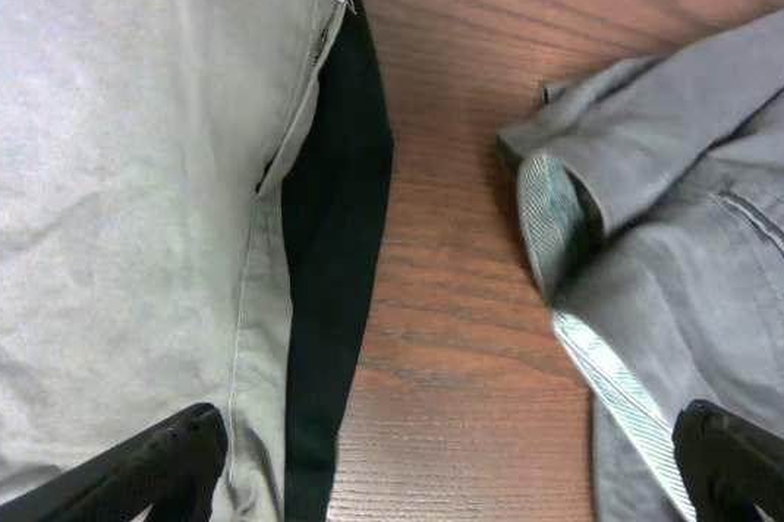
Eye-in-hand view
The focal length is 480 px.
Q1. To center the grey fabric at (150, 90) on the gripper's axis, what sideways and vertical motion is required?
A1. The in-plane displacement from the gripper axis to the grey fabric at (150, 90) amounts to 12.9 cm left and 4.8 cm up.

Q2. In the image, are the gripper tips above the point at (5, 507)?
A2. Yes.

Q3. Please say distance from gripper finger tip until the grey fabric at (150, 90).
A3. Close to 19.8 cm.

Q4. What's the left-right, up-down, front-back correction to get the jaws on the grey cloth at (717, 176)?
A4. You'd move 12.7 cm right, 0.8 cm up and 14.9 cm forward.

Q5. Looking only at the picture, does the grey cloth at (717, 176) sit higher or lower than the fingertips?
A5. In the picture, the grey cloth at (717, 176) appears higher than the fingertips.

